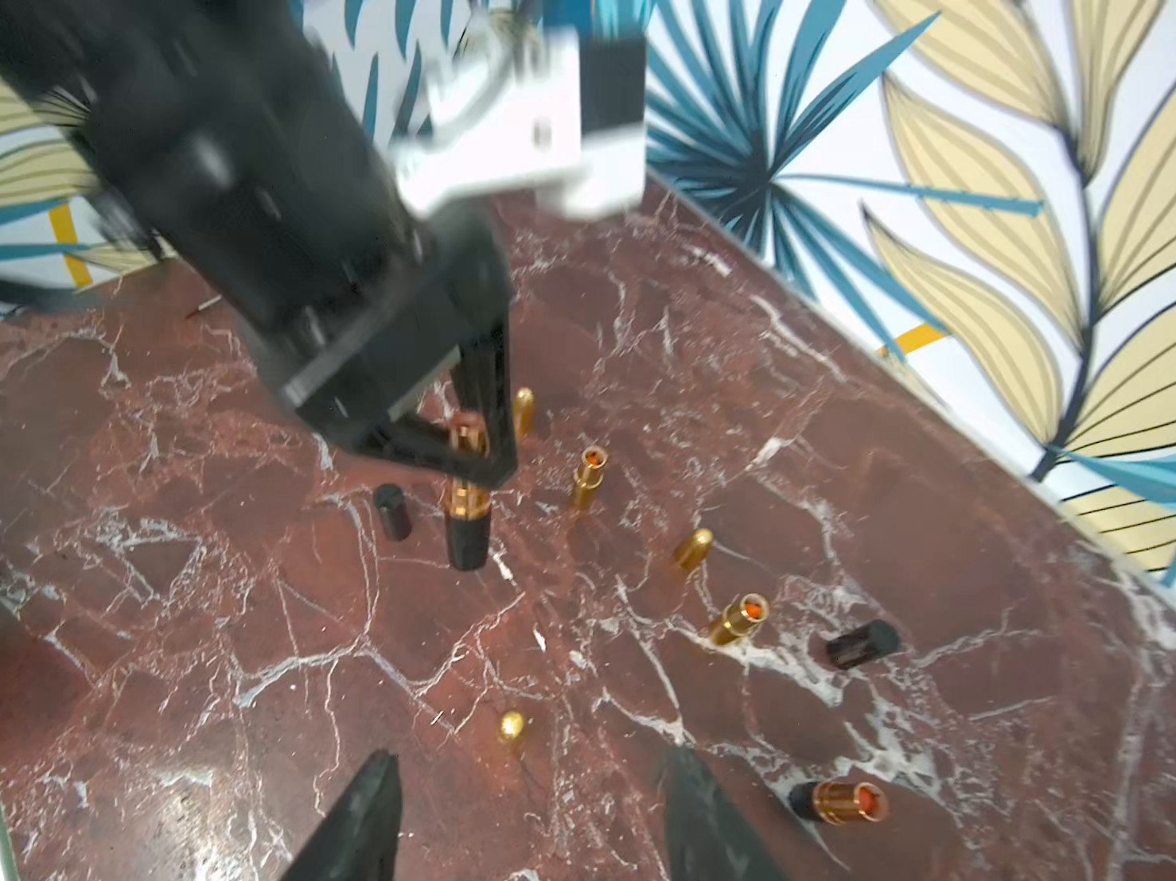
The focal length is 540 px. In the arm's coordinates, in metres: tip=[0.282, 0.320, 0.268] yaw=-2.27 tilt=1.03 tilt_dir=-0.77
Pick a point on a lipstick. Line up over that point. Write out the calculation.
Lipstick: at (467, 495)
Spot straight below the gripper: (482, 816)
Error right in the picture: about -0.017 m
Error up in the picture: about 0.102 m
Picture right, in the arm's axes = (cos(yaw), sin(yaw)) = (cos(-2.27), sin(-2.27)) = (-0.644, -0.765)
Picture up, in the arm's axes = (-sin(yaw), cos(yaw)) = (0.765, -0.644)
Move = error right * picture right + error up * picture up = -0.017 * (-0.644, -0.765) + 0.102 * (0.765, -0.644) = (0.089, -0.053) m
Goal = tip + move = (0.282, 0.320) + (0.089, -0.053) = (0.371, 0.267) m
Distance to move = sqrt(0.089^2 + (-0.053)^2) = 0.104 m
Lined up to begin with (within 0.02 m)? 0.104 >= 0.02, so no
